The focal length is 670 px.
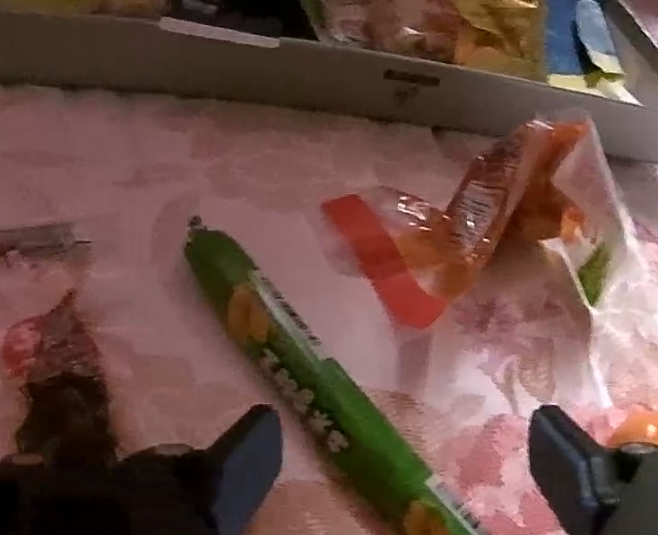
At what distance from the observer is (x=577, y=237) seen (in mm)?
270

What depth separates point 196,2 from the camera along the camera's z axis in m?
0.253

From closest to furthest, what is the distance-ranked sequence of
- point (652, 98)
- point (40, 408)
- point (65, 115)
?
1. point (40, 408)
2. point (65, 115)
3. point (652, 98)

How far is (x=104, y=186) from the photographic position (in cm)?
22.5

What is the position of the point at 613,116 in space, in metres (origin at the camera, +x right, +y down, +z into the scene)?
(0.138, -0.074, 0.297)

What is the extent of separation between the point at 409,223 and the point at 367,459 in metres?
0.095

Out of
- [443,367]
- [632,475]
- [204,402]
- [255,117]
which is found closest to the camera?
[632,475]

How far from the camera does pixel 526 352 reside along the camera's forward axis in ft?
0.754

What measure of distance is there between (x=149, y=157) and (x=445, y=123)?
13.2 cm

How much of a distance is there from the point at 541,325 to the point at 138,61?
0.187 metres

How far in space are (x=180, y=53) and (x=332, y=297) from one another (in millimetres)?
112

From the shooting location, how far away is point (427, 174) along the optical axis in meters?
0.275

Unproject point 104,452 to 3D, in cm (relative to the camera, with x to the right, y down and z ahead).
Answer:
(-6.0, 4.9, 16.4)

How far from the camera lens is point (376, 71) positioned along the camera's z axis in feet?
0.859

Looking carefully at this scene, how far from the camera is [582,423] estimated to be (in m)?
0.223

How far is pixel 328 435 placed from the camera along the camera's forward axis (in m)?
0.187

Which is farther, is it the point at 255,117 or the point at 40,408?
the point at 255,117

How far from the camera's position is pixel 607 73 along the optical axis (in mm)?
362

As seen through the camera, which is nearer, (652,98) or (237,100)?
(237,100)

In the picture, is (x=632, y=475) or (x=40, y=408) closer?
(x=632, y=475)

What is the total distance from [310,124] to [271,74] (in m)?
0.028

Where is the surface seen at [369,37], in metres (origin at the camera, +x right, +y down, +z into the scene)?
(0.017, -0.106, 0.293)

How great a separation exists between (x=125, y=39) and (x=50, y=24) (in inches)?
1.21
